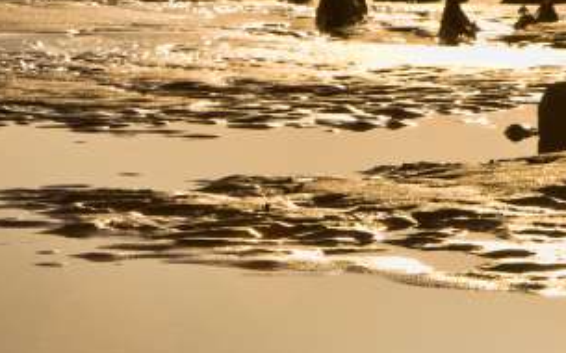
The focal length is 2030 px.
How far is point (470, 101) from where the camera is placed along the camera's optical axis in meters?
27.4

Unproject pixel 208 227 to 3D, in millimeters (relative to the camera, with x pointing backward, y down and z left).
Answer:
(-18809, 473, 688)

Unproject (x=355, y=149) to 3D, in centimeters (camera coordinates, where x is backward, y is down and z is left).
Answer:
(-2338, -31, -83)

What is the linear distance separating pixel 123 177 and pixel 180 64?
9.69 metres

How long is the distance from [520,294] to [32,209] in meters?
5.46

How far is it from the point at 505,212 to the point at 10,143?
22.7ft

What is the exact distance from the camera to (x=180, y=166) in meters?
22.1

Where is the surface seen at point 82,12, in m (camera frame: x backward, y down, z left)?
(-38.25, -3.11, 3.80)

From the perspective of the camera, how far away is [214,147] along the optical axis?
2344 cm

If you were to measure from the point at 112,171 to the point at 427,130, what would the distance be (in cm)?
485

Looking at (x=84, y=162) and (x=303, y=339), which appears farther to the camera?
(x=84, y=162)

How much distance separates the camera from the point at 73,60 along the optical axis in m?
31.2

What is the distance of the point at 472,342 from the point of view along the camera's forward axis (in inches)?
595

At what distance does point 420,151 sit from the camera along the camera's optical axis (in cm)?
2323

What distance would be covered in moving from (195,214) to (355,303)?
351 centimetres

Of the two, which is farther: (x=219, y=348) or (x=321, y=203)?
(x=321, y=203)

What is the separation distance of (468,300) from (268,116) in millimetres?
9886

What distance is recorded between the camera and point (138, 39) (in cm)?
3377

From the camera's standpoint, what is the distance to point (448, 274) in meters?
17.2

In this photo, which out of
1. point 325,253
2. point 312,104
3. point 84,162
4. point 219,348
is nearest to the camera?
point 219,348

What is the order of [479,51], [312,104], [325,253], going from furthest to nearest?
1. [479,51]
2. [312,104]
3. [325,253]

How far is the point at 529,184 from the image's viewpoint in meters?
20.5

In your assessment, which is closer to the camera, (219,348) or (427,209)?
(219,348)
